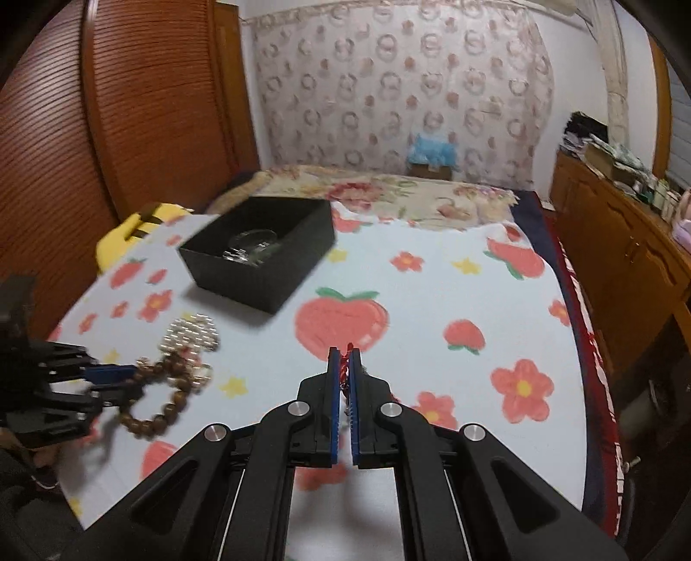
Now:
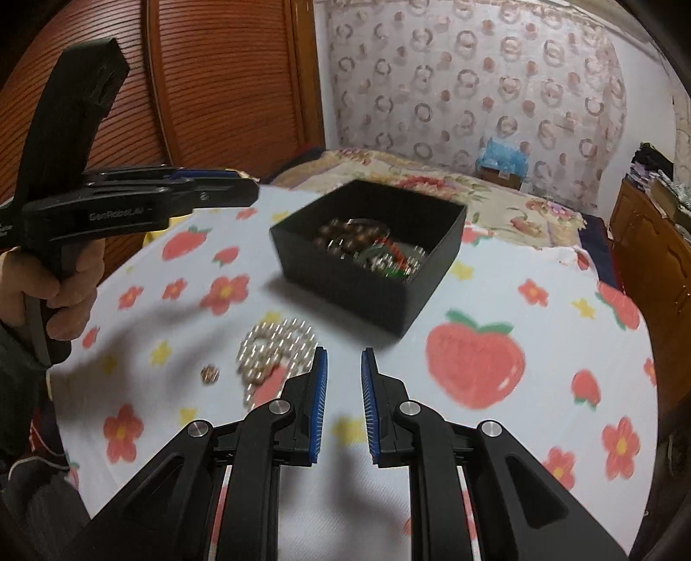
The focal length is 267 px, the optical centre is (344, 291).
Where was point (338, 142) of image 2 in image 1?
[273, 161]
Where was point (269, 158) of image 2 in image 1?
[204, 187]
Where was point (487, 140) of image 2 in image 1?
[414, 137]
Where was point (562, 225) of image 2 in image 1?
[493, 204]
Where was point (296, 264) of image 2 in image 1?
[200, 273]
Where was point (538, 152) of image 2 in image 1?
[466, 140]
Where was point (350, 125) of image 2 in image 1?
[281, 143]
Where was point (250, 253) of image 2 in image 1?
[174, 272]
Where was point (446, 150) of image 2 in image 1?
[375, 153]
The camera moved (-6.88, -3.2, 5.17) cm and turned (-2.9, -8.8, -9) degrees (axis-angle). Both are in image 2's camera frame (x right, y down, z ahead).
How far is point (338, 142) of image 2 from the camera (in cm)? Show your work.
Match in image 1: (273, 161)
Lens distortion: too large to triangulate
Depth ≈ 214.3 cm
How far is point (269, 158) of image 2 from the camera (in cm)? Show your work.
Match in image 1: (204, 187)
Lens distortion: too large to triangulate
Depth ≈ 109.6 cm
